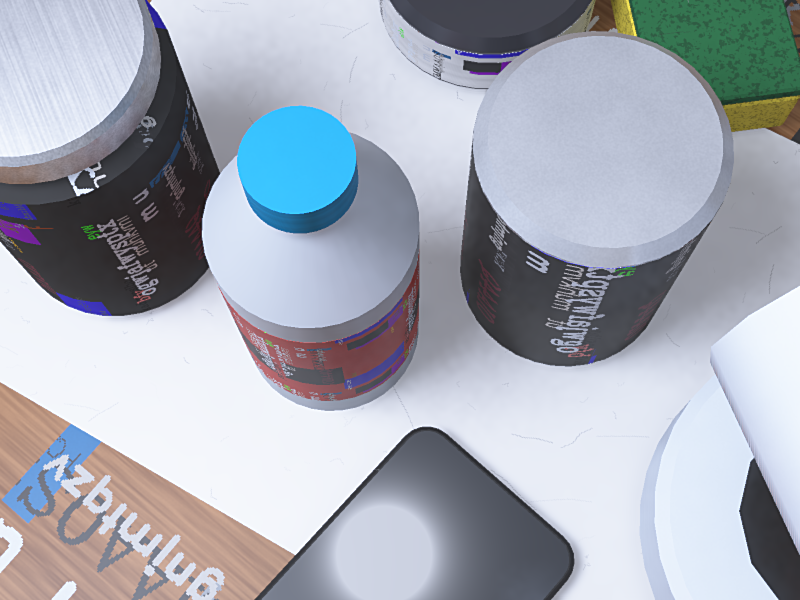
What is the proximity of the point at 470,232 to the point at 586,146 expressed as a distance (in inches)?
2.25

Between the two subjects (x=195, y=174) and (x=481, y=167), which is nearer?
(x=481, y=167)

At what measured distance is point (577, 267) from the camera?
33.1cm

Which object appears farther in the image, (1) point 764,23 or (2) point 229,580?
(1) point 764,23

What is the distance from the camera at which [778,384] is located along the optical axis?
28.3 centimetres

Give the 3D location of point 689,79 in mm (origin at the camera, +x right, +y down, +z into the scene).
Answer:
(83, -63, 342)

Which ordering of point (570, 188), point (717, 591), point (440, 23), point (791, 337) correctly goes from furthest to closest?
point (440, 23) → point (717, 591) → point (570, 188) → point (791, 337)

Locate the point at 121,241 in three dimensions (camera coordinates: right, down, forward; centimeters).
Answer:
(-8.7, -1.8, 37.2)

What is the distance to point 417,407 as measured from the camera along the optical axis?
1.393ft

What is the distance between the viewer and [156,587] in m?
0.406

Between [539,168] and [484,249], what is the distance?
1.65 inches

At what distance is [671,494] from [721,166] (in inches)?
4.28

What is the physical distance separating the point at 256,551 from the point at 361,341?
0.100 metres

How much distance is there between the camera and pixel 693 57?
433 mm

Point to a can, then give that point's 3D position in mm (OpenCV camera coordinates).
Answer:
[588, 193], at (52, -29, 331)

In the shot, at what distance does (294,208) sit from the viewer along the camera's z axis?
0.296m

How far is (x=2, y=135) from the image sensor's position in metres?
0.320

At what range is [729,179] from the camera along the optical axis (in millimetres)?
335
